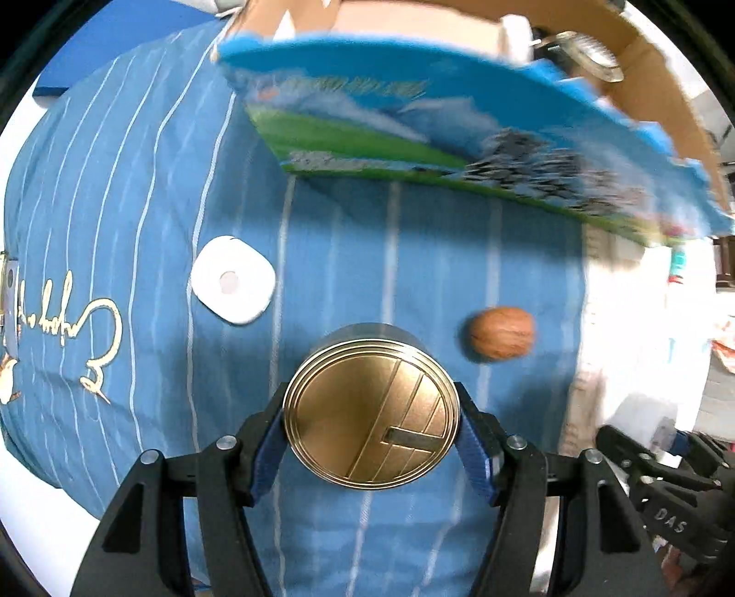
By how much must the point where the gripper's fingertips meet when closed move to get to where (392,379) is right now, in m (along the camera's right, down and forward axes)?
(0.008, -0.013, -0.040)

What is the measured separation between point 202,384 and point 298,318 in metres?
0.086

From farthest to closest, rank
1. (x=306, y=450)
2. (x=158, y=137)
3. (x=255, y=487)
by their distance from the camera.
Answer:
(x=158, y=137)
(x=306, y=450)
(x=255, y=487)

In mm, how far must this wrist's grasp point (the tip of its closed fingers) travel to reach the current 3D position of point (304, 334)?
55

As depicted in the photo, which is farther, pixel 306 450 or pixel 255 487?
pixel 306 450

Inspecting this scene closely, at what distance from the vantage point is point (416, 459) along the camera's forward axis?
3.67 inches

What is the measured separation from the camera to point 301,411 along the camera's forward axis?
0.092 m

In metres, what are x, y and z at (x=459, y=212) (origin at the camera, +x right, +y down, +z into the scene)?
(0.055, -0.061, 0.160)

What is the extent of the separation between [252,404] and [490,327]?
0.505 feet

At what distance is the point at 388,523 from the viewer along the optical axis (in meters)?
0.168

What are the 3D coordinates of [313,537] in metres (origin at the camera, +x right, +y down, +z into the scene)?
(-0.044, 0.180, 0.169)

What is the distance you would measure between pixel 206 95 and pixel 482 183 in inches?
9.22

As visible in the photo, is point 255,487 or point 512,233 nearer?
point 255,487

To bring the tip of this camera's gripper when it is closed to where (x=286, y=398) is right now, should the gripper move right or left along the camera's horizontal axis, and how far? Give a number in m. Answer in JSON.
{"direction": "left", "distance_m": 0.028}

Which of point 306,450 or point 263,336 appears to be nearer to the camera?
point 306,450

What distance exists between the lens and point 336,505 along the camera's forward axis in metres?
0.168

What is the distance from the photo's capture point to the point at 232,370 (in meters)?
0.165

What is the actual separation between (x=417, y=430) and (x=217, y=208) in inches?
6.99

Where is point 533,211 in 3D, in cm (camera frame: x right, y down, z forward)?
(11.1, -6.8, 15.9)

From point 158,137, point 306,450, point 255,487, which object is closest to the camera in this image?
point 255,487

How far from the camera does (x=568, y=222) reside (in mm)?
159

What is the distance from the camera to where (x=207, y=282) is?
0.157 m

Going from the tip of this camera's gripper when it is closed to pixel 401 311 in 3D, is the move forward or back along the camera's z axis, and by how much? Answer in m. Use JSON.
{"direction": "forward", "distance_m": 0.033}

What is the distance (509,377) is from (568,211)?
4.75 inches

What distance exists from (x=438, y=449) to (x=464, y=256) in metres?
0.113

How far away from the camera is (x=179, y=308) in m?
0.164

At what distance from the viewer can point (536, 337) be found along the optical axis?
163mm
